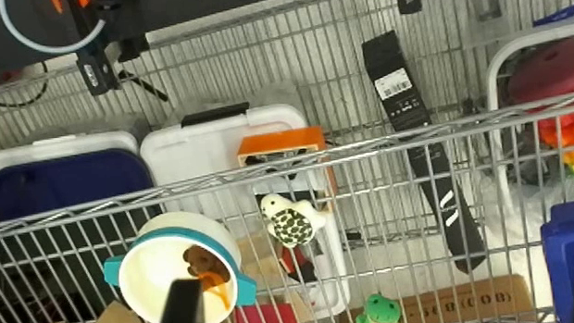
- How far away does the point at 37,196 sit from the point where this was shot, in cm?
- 114.8 cm
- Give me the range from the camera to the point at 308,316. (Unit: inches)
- 43.7 in
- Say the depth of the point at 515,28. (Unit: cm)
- 117.6 cm
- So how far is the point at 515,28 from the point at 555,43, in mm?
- 126 mm
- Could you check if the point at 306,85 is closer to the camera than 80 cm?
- no
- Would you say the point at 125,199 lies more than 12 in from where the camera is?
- yes
